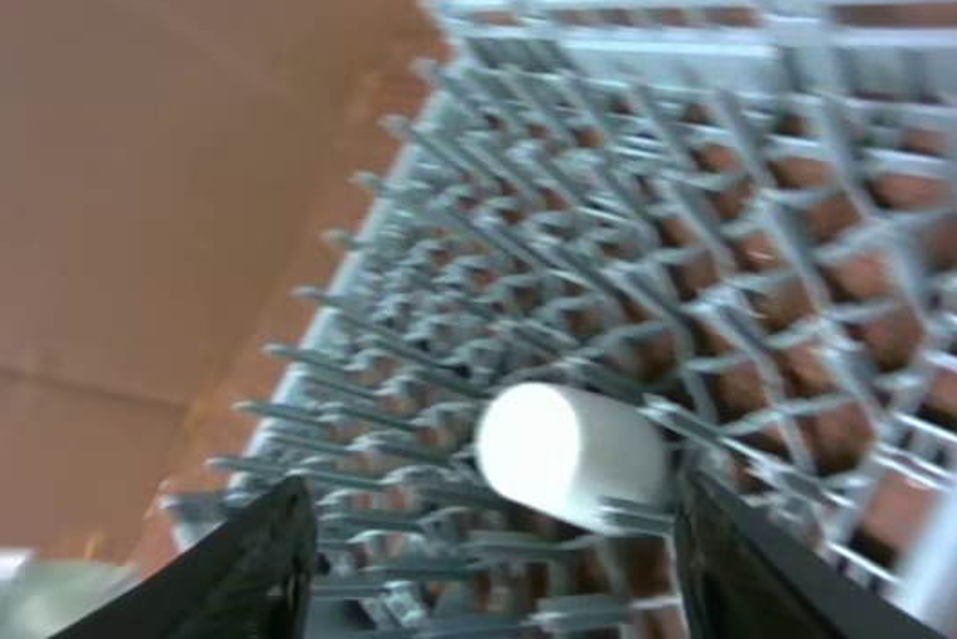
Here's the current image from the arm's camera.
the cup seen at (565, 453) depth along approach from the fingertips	149 millimetres.
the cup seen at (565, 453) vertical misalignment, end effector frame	102 millimetres down.
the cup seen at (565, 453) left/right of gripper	Right.
